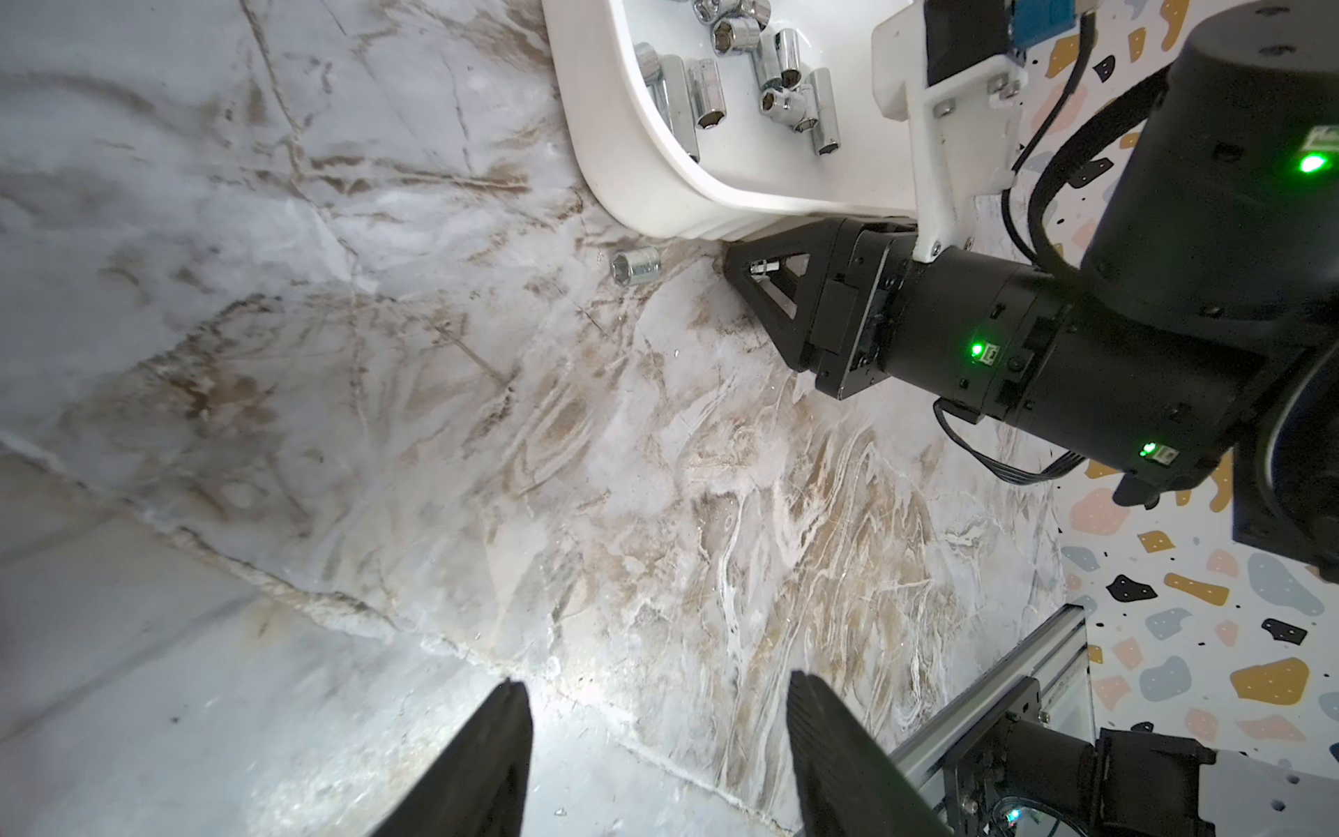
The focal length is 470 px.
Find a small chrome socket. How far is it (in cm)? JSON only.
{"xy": [636, 266], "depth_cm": 21.8}
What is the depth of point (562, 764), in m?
0.19
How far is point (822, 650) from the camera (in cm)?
29.6
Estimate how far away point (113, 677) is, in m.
0.12
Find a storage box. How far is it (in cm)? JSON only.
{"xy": [616, 146], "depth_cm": 17.8}
